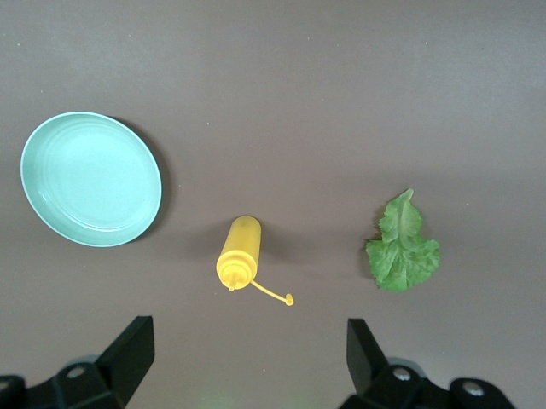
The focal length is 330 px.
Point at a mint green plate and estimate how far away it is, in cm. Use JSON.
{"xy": [91, 179], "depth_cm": 48.7}
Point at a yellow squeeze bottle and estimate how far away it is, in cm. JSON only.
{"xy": [237, 262], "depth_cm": 37.3}
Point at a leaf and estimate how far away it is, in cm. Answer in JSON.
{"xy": [404, 259], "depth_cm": 52.5}
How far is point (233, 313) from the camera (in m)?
0.565
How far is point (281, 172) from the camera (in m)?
0.492
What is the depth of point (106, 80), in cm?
45.2
